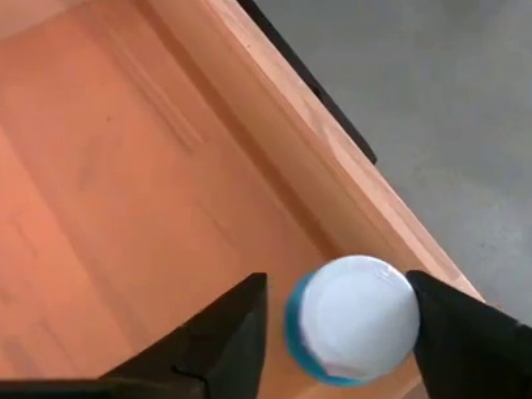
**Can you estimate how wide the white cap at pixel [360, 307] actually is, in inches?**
1.0 in

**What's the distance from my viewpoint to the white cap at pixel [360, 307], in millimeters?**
91 mm

